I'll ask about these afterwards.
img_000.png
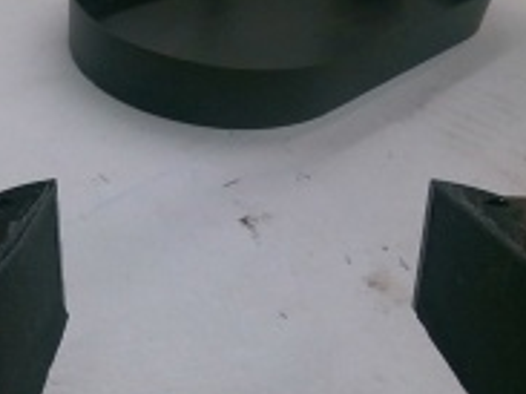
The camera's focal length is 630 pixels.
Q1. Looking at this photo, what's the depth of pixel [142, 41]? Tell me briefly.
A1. Depth: 32.6 centimeters.

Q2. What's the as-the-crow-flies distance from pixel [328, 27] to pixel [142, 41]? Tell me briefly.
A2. Close to 11.6 centimeters.

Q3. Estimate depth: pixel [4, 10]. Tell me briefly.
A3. Roughly 33.1 centimeters.

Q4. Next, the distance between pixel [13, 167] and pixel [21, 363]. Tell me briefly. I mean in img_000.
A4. The distance is about 17.2 centimeters.

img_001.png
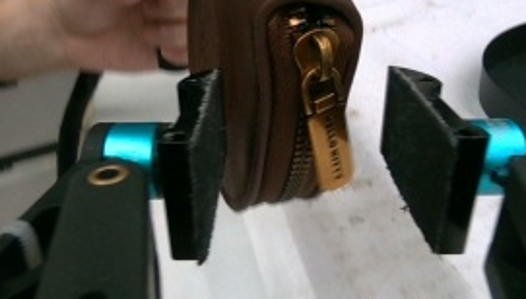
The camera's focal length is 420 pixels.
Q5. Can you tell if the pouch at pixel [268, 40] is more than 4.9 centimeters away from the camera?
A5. yes

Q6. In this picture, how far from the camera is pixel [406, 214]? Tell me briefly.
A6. Estimated at 24.4 centimeters.

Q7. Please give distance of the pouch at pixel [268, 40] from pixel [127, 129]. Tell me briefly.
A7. Best guess: 5.1 centimeters.

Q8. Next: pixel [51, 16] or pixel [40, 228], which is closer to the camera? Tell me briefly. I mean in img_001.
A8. It looks like pixel [40, 228] is nearer.

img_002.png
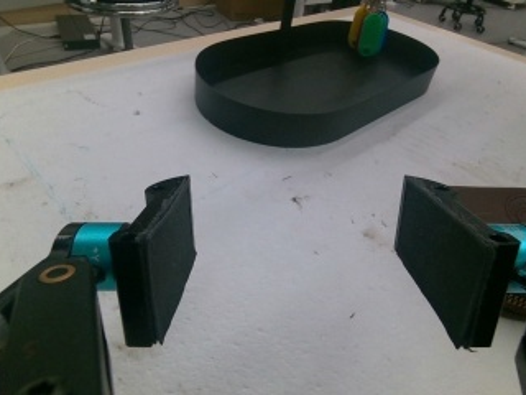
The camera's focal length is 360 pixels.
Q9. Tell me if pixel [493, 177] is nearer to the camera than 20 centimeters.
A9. no

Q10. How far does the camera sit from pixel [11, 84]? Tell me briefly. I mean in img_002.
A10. 31.2 centimeters or so.

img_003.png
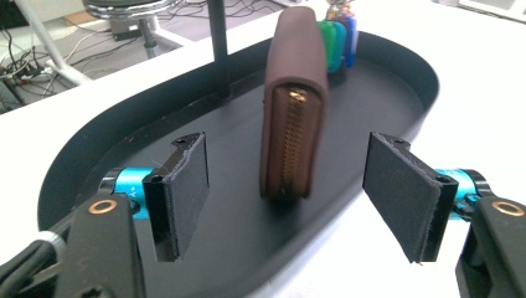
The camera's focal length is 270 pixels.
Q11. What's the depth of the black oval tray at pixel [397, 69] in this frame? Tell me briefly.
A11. 25.2 centimeters.

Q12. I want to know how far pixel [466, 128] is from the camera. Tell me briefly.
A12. 21.4 centimeters.

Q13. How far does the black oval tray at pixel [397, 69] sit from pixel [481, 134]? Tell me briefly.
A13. Best guess: 8.9 centimeters.

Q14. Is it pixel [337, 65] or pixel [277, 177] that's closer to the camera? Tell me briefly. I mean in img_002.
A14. Pixel [277, 177] is nearer the lens.

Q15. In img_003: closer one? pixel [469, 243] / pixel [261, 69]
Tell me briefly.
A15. Going with pixel [469, 243].

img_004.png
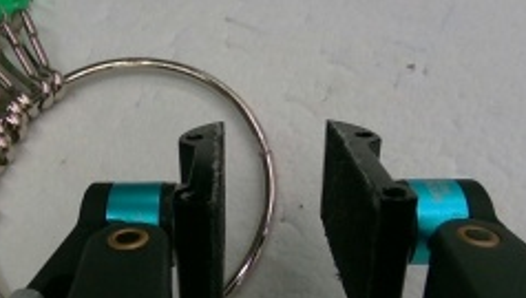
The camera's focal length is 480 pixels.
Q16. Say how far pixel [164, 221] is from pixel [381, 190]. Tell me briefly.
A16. Roughly 3.7 centimeters.

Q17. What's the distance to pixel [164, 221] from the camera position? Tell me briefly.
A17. Estimated at 8.2 centimeters.

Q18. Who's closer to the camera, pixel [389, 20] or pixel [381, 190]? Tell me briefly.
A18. Pixel [381, 190] is closer.

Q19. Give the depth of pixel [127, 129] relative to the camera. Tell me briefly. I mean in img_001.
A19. 9.3 centimeters.

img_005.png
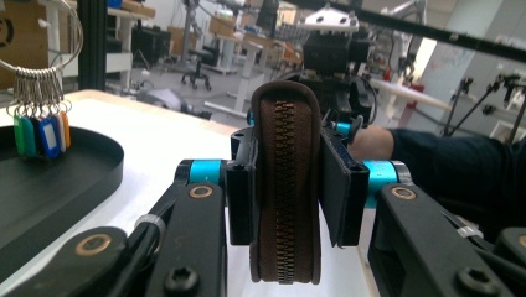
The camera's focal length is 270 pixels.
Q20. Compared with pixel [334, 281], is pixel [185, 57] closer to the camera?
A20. no

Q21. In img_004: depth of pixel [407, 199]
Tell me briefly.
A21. Maybe 7.6 centimeters.

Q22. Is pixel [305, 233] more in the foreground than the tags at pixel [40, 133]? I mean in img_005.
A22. yes

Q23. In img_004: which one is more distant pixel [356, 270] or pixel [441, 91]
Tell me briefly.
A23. The more distant is pixel [441, 91].

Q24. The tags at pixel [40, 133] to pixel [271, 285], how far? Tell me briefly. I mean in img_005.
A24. About 29.6 centimeters.

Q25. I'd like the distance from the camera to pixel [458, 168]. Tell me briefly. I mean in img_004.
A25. That's 13.0 centimeters.

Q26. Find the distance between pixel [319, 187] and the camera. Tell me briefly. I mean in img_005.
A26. Roughly 9.7 centimeters.

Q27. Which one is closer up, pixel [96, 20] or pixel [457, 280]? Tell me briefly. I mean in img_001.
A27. The nearer one is pixel [457, 280].

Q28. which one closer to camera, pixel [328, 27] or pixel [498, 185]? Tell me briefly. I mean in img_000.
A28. The nearer one is pixel [498, 185].

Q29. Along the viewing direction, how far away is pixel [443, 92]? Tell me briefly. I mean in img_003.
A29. About 24.8 centimeters.

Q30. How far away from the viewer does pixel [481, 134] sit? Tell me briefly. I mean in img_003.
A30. About 20.9 centimeters from the camera.

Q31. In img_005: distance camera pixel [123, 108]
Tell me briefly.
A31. I'd say 53.7 centimeters.

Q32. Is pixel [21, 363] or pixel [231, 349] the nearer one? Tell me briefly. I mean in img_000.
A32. Pixel [21, 363] is closest.

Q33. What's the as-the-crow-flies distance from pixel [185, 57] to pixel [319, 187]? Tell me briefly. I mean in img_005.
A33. approx 407.6 centimeters

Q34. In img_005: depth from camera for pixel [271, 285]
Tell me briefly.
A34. Estimated at 23.9 centimeters.

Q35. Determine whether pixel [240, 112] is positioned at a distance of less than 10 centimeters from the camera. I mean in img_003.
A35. no

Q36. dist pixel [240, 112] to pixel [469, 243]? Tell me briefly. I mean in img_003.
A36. Close to 18.6 centimeters.

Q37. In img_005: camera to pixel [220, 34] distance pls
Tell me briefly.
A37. It's roughly 306.6 centimeters from the lens.

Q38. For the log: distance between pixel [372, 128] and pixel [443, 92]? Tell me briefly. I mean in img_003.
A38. I'd say 9.4 centimeters.

